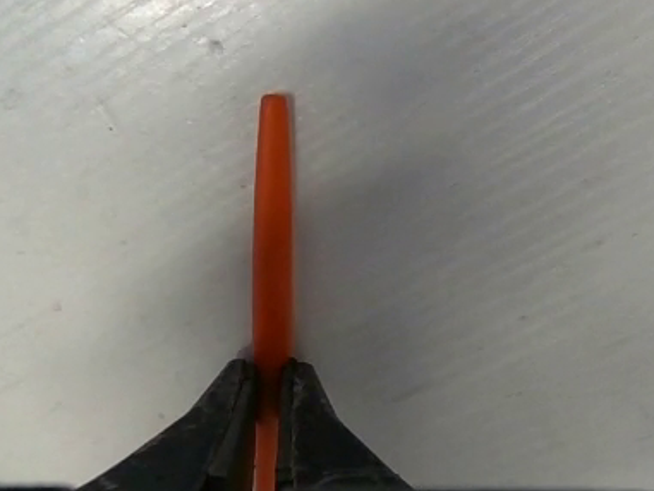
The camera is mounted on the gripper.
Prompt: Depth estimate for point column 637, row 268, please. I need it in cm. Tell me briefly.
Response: It's 13.8 cm away.

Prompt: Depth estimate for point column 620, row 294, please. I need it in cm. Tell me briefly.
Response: It's 14.0 cm away.

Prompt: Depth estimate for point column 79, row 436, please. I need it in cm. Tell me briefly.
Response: It's 15.1 cm away.

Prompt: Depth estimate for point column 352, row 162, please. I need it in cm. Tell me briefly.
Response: It's 13.0 cm away.

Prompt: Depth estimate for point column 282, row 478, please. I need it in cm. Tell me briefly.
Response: It's 8.2 cm away.

